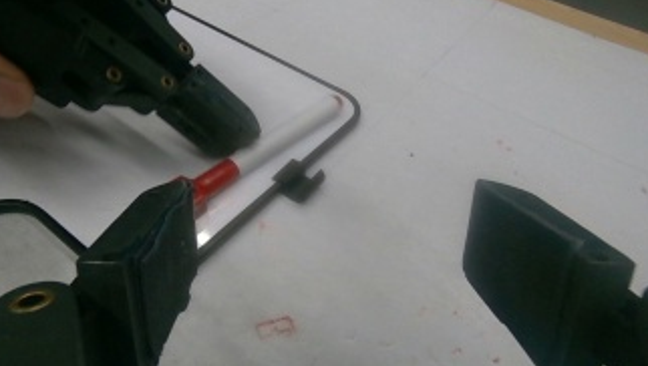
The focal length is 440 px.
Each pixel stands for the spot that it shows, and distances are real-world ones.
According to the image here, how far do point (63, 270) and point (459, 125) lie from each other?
211 mm

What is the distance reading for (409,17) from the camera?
13.40 inches

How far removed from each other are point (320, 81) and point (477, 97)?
99 mm

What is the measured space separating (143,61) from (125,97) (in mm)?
16

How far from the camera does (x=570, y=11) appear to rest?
43.4cm

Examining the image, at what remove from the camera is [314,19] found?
1.049 ft

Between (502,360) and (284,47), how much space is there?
0.718 ft

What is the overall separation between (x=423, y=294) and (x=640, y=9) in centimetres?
159.5

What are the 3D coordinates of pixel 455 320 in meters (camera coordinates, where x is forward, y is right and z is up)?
(0.169, 0.050, -0.053)

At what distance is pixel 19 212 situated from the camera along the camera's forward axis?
17.2 centimetres

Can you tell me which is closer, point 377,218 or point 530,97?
point 377,218

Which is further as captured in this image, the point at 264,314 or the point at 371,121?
the point at 371,121

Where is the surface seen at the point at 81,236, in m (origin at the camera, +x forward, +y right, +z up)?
(0.166, -0.096, -0.021)

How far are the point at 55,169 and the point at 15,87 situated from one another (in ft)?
0.160

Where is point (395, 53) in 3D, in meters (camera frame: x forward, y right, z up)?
(0.301, 0.048, 0.087)

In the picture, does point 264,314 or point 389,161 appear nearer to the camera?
point 264,314

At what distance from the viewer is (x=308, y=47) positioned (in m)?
0.292

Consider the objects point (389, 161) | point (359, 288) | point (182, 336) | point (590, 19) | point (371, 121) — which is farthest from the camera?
point (590, 19)

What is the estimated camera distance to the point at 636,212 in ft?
0.743

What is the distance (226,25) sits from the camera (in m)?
0.298

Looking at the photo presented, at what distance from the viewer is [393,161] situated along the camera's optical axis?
8.92 inches

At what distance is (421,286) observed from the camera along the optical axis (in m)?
0.178

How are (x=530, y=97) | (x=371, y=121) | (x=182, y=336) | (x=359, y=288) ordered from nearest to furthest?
(x=182, y=336) → (x=359, y=288) → (x=371, y=121) → (x=530, y=97)
